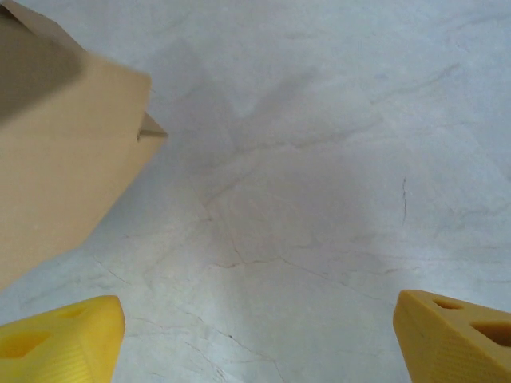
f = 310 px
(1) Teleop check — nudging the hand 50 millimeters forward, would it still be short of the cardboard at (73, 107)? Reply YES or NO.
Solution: YES
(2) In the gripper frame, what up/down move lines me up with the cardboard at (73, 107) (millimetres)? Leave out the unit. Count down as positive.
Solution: -43
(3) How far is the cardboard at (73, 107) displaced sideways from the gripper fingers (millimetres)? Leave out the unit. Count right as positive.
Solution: -89
